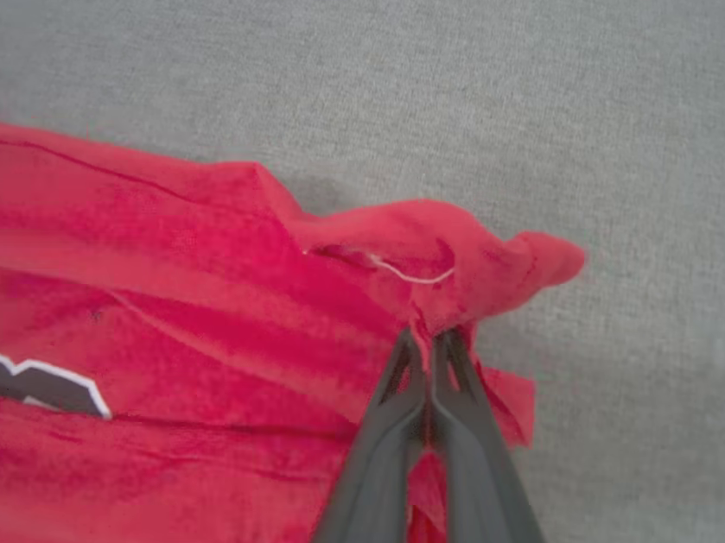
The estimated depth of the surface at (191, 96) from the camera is 20 centimeters.
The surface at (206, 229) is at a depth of 17 centimeters.
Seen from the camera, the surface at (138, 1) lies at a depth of 23 centimeters.
